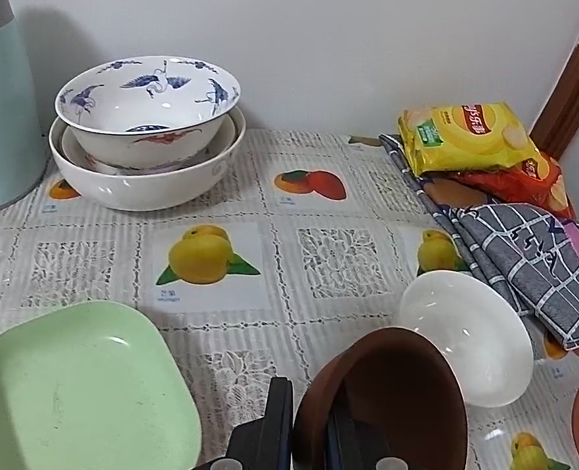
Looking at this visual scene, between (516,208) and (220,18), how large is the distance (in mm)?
420

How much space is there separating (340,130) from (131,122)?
0.29m

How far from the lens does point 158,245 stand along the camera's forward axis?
13.37 inches

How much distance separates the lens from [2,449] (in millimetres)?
176

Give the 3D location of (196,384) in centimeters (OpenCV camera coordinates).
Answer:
(-6.6, 10.4, 26.5)

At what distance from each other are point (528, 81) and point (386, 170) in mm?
350

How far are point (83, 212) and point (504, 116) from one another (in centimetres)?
51.8

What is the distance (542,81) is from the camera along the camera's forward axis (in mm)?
587

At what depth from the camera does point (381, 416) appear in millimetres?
118

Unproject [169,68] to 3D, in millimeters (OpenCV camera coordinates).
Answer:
(-136, -192, 419)

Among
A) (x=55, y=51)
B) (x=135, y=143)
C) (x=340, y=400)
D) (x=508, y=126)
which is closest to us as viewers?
(x=340, y=400)

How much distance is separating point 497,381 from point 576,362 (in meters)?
0.17

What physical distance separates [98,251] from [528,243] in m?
0.45

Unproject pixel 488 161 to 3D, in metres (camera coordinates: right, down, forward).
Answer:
(0.252, -0.100, 0.468)

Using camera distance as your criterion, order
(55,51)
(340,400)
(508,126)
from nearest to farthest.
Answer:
1. (340,400)
2. (55,51)
3. (508,126)

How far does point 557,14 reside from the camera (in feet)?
1.59

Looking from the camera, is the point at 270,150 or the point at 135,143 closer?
the point at 135,143

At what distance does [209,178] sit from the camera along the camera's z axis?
0.35 m

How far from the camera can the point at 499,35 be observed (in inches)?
20.00

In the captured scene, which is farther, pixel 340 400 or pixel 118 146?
pixel 118 146

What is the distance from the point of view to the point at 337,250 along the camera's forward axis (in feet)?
1.26

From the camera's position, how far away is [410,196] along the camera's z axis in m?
0.49

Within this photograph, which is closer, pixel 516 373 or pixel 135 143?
pixel 516 373
